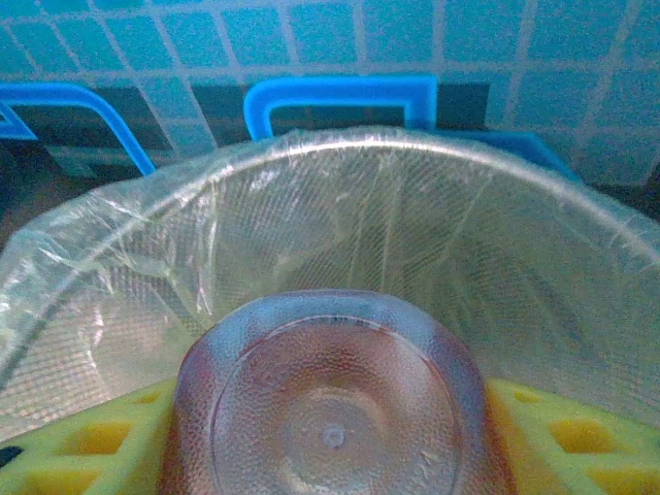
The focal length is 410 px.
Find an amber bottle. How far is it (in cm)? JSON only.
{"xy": [330, 414], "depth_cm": 7.6}
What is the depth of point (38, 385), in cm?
16.0
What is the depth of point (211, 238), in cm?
21.4
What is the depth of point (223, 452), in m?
0.07
